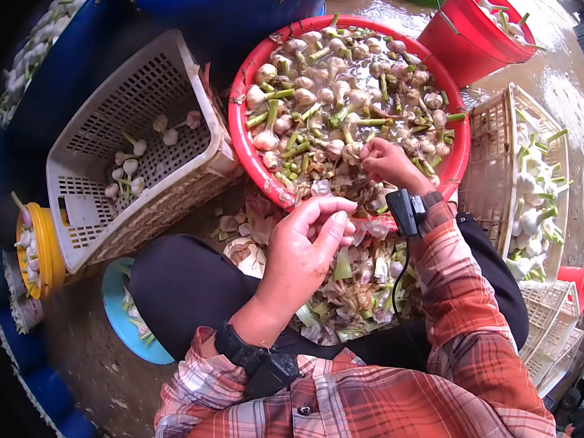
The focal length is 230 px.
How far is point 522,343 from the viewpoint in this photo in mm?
192

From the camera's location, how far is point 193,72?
1.123 feet

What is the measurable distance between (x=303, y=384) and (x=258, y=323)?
0.09m

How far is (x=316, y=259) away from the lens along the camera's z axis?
0.22 meters

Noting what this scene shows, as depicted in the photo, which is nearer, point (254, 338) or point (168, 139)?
point (254, 338)

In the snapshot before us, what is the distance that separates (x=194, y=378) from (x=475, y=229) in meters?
0.58

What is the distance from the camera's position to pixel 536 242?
32.9 centimetres

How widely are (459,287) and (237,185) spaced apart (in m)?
0.58

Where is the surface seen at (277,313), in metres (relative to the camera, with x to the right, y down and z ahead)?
(-0.015, 0.088, 0.207)

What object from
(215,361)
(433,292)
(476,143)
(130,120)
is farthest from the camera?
(130,120)

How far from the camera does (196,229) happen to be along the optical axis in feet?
2.16

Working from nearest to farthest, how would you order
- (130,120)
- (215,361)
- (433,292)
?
(215,361)
(433,292)
(130,120)

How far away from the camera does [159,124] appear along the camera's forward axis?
2.007 ft

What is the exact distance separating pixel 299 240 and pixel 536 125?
2.425 ft

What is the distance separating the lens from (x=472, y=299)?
21.2cm

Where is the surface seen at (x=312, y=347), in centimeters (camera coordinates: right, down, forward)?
(3.2, 24.2, 39.3)

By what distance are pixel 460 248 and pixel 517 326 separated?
17.6 centimetres

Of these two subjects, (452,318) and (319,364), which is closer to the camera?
(452,318)

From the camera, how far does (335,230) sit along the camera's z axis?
233mm

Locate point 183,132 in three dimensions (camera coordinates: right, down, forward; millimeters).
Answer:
(-350, -270, 651)

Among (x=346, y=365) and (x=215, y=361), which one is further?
(x=346, y=365)

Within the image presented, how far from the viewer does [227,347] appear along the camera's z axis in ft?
0.68

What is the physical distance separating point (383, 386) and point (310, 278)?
14.1 cm
